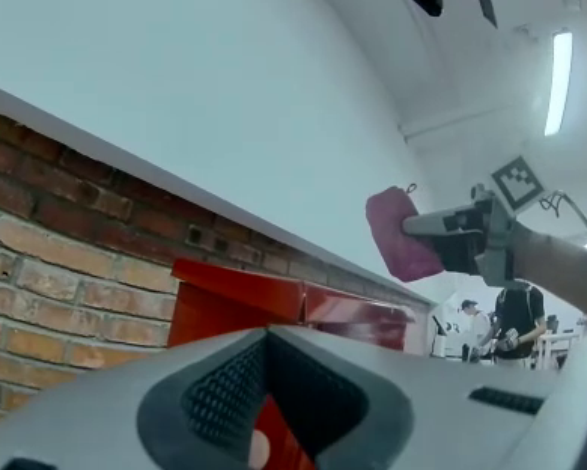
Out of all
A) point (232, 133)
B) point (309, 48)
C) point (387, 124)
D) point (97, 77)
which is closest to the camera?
point (97, 77)

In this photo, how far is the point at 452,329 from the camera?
2.982m

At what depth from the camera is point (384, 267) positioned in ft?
3.548

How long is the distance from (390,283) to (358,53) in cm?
161.3

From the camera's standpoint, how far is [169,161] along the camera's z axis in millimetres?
327

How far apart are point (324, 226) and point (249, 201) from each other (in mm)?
292

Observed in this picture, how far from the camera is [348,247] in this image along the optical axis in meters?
0.793

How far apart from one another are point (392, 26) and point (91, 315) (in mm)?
2280

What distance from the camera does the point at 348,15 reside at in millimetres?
1236

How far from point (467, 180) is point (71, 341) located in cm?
367.7

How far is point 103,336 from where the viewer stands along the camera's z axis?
0.325m

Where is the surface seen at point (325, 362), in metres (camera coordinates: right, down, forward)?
(0.012, 0.045, 0.077)

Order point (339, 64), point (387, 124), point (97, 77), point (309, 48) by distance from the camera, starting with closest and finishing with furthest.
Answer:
point (97, 77), point (309, 48), point (339, 64), point (387, 124)

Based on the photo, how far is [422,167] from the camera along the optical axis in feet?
8.070

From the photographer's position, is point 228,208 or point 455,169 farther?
point 455,169

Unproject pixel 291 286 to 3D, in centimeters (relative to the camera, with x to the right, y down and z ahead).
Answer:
(-0.1, 3.1, 13.4)

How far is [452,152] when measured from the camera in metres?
2.195

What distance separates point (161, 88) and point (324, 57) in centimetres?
87.2

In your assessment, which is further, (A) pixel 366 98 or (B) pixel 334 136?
(A) pixel 366 98

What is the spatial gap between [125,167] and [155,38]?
267 mm

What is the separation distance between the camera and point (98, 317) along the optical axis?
1.063 ft

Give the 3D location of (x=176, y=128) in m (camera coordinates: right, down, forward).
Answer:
(-0.201, -0.184, 0.338)

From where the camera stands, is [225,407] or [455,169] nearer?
[225,407]
